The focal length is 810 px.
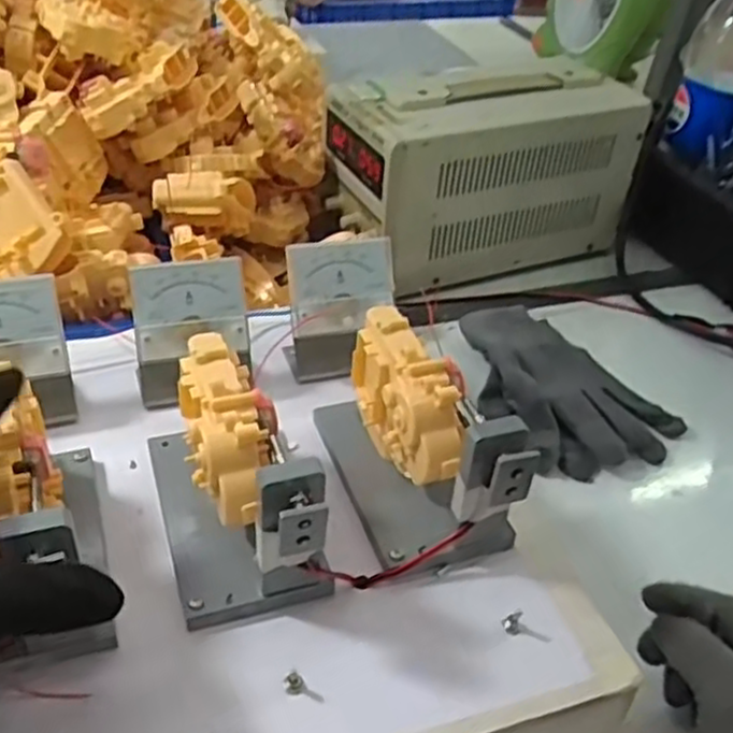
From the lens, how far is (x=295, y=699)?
338mm

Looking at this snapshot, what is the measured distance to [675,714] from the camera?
0.403m

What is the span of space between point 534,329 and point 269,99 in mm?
300

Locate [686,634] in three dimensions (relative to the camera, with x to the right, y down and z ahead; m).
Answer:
(0.153, 0.129, 0.388)

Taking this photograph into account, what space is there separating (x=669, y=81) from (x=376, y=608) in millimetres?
688

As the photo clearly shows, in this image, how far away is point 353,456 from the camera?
443 millimetres

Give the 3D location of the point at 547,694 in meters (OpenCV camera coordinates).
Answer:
(0.077, 0.140, 0.345)

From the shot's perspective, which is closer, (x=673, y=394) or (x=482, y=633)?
(x=482, y=633)

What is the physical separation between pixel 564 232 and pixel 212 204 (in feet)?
1.159

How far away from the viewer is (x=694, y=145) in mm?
775

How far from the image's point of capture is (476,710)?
340 millimetres

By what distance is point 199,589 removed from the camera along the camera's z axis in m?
0.368

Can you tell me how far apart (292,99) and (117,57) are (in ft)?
0.564

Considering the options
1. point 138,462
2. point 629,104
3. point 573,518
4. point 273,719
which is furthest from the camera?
point 629,104

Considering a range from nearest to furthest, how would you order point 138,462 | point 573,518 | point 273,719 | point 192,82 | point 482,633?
point 273,719 < point 482,633 < point 138,462 < point 573,518 < point 192,82

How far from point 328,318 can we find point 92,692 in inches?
9.63

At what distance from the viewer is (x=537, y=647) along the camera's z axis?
36.5 centimetres

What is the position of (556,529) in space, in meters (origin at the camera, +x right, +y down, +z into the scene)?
(0.123, 0.105, 0.523)

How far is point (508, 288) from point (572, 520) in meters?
0.295

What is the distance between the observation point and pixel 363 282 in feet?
1.626

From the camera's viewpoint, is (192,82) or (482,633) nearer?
(482,633)

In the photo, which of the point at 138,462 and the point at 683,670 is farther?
the point at 138,462

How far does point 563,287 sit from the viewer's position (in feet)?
2.520
